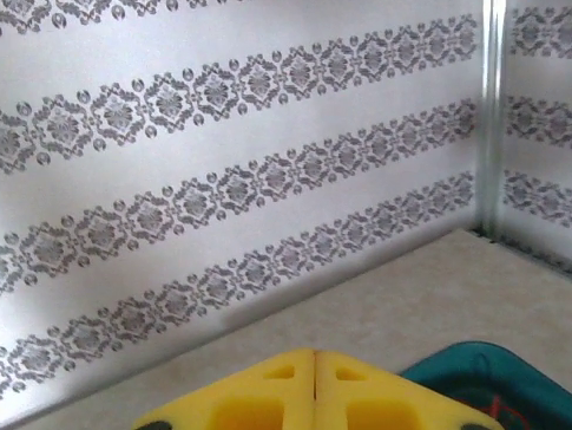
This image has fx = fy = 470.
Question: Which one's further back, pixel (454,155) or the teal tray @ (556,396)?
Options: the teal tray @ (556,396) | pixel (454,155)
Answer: pixel (454,155)

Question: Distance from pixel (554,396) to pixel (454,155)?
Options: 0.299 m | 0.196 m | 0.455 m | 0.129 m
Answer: 0.455 m

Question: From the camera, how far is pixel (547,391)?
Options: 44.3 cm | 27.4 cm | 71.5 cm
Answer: 44.3 cm

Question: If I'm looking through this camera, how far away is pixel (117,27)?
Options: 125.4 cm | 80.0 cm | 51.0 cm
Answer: 51.0 cm

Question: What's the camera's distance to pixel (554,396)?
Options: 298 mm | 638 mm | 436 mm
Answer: 436 mm

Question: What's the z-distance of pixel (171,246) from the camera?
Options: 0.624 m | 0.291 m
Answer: 0.624 m

